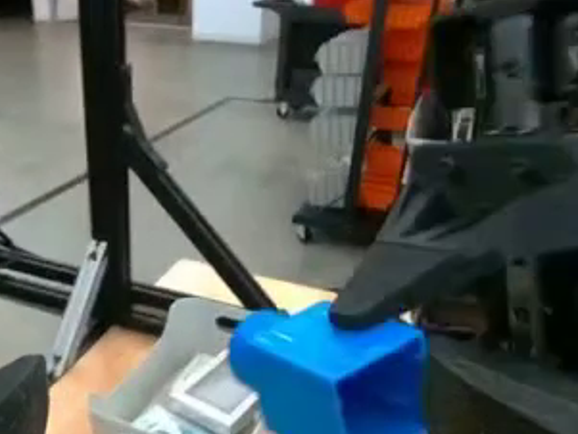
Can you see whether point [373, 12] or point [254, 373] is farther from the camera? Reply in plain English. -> Given point [373, 12] and point [254, 373], the farther one from the lens is point [373, 12].
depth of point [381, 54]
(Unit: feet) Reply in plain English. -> The distance from the camera to point [381, 54] is 8.2 ft.
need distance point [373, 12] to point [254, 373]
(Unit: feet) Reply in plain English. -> Straight-line distance, point [373, 12] to point [254, 373]: 7.8 ft.
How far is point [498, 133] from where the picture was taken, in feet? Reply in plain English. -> The range from the camera to point [498, 133] is 0.7 ft.
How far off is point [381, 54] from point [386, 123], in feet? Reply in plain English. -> The distance of point [386, 123] from point [381, 54] is about 0.9 ft.
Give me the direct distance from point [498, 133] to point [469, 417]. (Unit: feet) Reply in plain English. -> The direct distance between point [498, 133] and point [469, 417] works out to 0.5 ft.
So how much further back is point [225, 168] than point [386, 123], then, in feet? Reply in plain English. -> The depth offset of point [225, 168] relative to point [386, 123] is 2.9 ft.
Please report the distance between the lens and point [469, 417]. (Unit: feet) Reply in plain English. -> In camera coordinates, point [469, 417] has a depth of 0.3 ft.
